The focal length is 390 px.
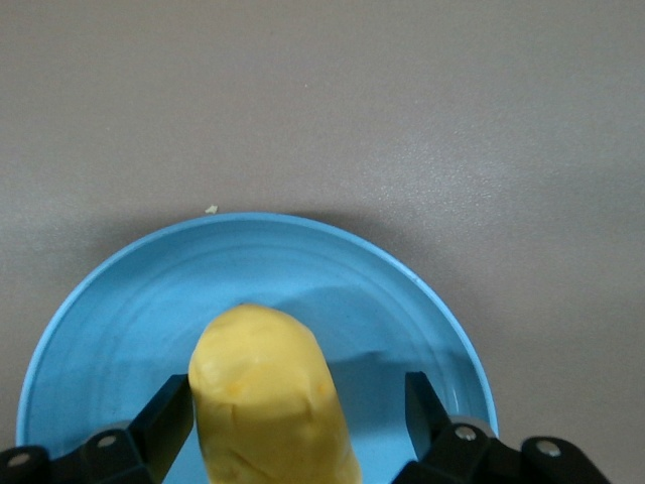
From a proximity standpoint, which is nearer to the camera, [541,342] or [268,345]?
[268,345]

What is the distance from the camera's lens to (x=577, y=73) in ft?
0.551

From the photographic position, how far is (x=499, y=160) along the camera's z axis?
17.1cm

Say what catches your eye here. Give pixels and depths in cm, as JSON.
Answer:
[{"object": "potato", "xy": [267, 393], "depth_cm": 13.4}, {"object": "plate", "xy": [121, 293], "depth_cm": 16.7}]

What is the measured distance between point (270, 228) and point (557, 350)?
0.140m

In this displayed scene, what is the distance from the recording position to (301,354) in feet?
0.471

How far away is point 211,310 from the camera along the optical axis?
0.572 feet

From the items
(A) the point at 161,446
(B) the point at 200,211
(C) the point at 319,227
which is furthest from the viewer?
(B) the point at 200,211

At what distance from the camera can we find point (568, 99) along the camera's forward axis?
16.9 cm

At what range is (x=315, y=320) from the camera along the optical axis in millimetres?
174

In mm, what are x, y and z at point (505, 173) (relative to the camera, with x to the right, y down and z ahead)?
(80, -31, 171)

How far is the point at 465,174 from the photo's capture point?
0.172 metres

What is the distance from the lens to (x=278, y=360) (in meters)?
0.139

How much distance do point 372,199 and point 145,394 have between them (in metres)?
0.136

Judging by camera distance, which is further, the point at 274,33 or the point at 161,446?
the point at 274,33

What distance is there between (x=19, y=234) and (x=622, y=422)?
11.46 inches

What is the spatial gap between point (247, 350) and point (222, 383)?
1.4 centimetres

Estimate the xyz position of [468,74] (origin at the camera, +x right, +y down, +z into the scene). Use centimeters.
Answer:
(6.3, -7.4, 17.0)
